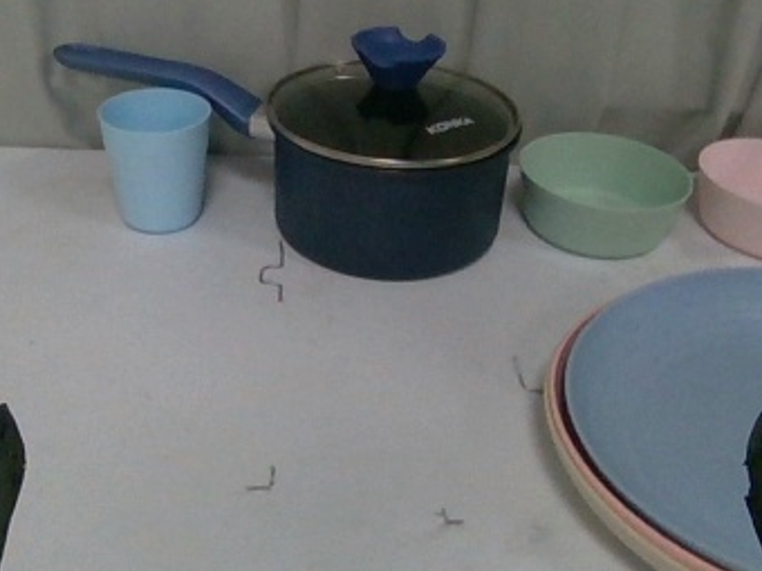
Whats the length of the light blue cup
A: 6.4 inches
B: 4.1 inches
B
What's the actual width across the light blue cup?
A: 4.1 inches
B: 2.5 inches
B
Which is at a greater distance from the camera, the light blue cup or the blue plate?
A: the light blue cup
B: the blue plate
A
